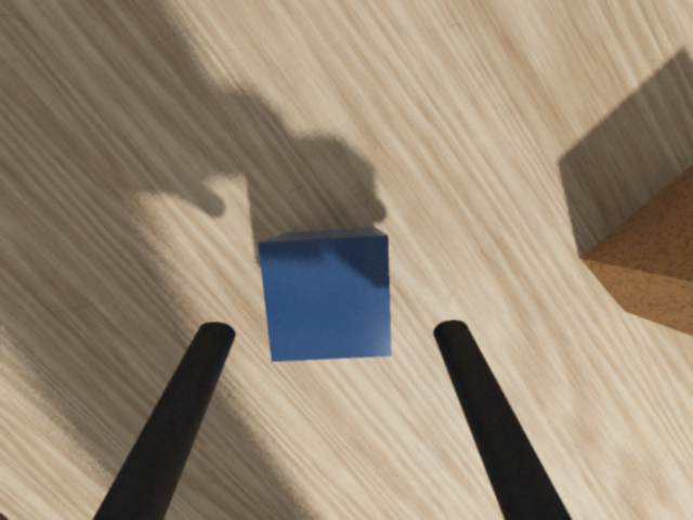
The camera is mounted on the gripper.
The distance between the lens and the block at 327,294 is 11.9 cm.
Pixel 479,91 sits 15.5 cm from the camera.
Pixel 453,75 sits 15.3 cm from the camera.
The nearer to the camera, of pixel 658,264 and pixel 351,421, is pixel 658,264.
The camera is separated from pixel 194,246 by 17.1 cm.
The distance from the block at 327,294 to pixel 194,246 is 10.3 cm.
